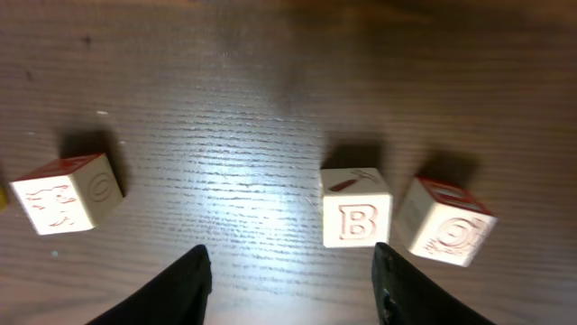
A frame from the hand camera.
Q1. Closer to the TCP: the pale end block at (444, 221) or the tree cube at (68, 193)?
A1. The pale end block.

